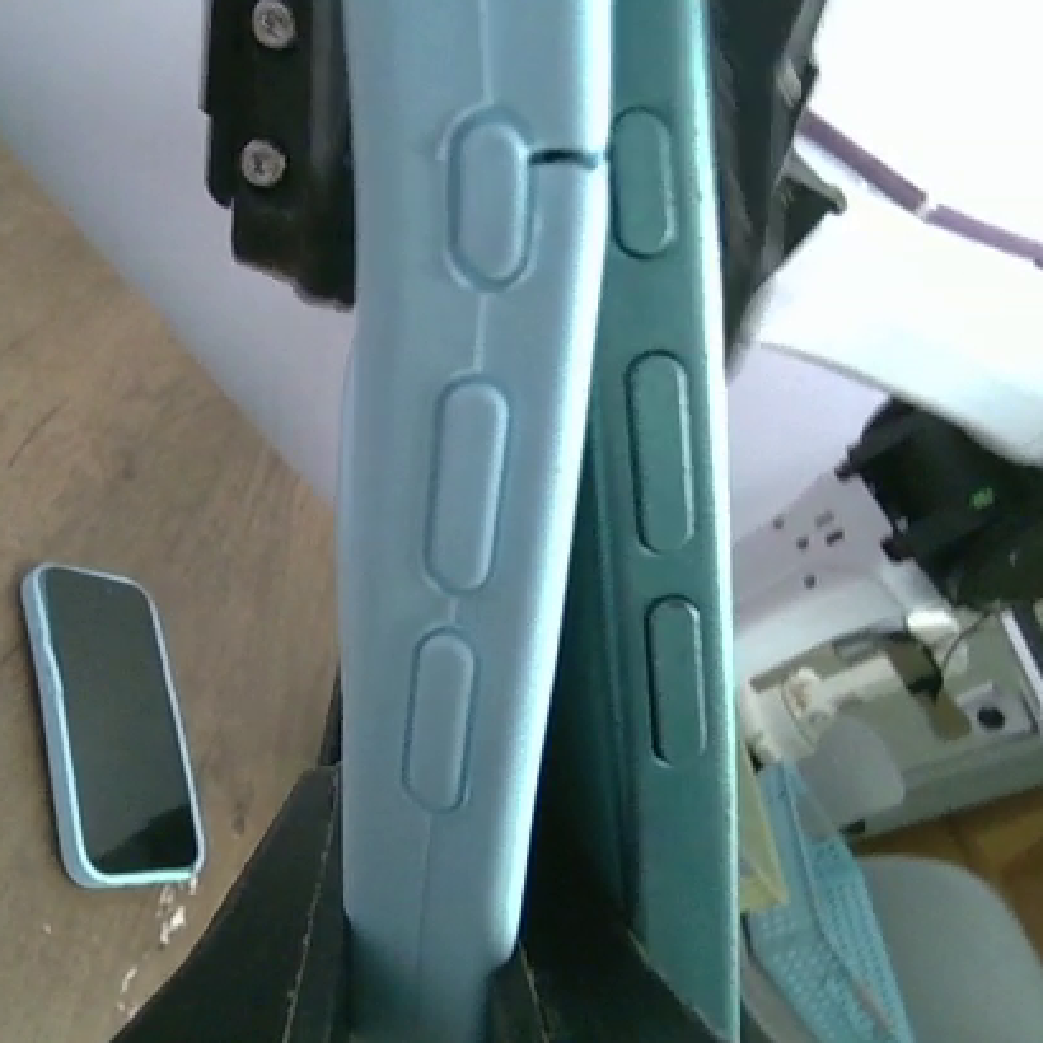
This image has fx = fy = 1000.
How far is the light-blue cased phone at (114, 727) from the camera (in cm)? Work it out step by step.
Real size ≈ 15.1 cm
Edge pixels: (91, 571), (137, 883)
Size in the image = √((137 − 91)² + (883 − 571)²) = 315 px
Distance from the camera = focal length × real size / size in the image = 1000 × 15.1 / 315 = 47.9 cm
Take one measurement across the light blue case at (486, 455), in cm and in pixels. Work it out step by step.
Real size ≈ 1.2 cm
Edge pixels: (344, 455), (578, 455)
Size in the image = 578 − 344 = 234 px
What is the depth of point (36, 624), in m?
0.45
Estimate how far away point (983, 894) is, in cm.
122.1
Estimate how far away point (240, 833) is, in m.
0.51
